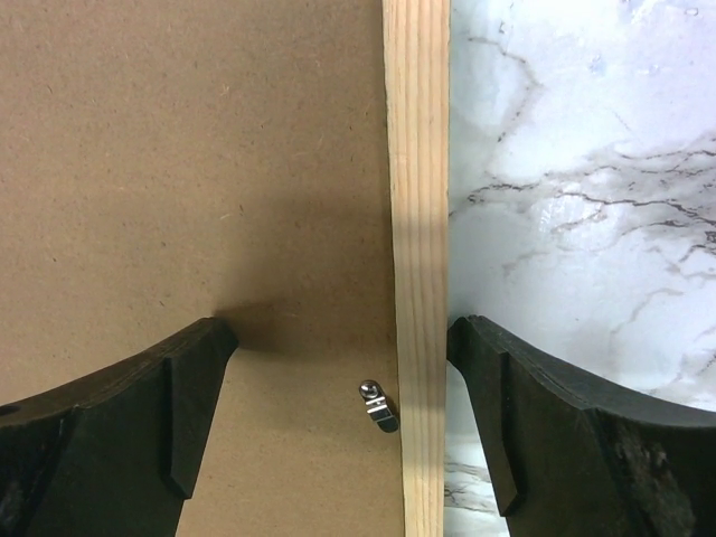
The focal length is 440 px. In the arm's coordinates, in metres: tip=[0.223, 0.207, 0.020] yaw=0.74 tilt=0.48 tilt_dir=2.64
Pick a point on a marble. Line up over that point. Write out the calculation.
Marble: at (583, 101)
Spot straight below the gripper: (344, 324)
Offset right in the image ≈ 0.067 m
Offset up in the image ≈ 0.072 m
Image right, in the arm's axes = (cos(yaw), sin(yaw)) = (cos(0.74), sin(0.74)) = (0.738, 0.674)
Image up, in the arm's axes = (-sin(yaw), cos(yaw)) = (-0.674, 0.738)
Move = offset right × image right + offset up × image up = 0.067 × (0.738, 0.674) + 0.072 × (-0.674, 0.738) = (0.001, 0.098) m
Goal = tip + move = (0.223, 0.207) + (0.001, 0.098) = (0.224, 0.305) m
Length of the move = √(0.001² + 0.098²) = 0.098 m
Lined up before moving (within 0.02 m)? 0.098 ≥ 0.02, so no
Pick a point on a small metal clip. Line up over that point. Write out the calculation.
Small metal clip: at (382, 414)
Spot straight below the gripper: (344, 324)
Offset right in the image ≈ 0.013 m
Offset up in the image ≈ -0.038 m
Image right, in the arm's axes = (cos(yaw), sin(yaw)) = (cos(0.74), sin(0.74)) = (0.738, 0.674)
Image up, in the arm's axes = (-sin(yaw), cos(yaw)) = (-0.674, 0.738)
Move = offset right × image right + offset up × image up = 0.013 × (0.738, 0.674) + (-0.038) × (-0.674, 0.738) = (0.035, -0.019) m
Goal = tip + move = (0.223, 0.207) + (0.035, -0.019) = (0.258, 0.188) m
Length of the move = √(0.035² + (-0.019)²) = 0.040 m
Lined up before moving (within 0.02 m)? 0.040 ≥ 0.02, so no
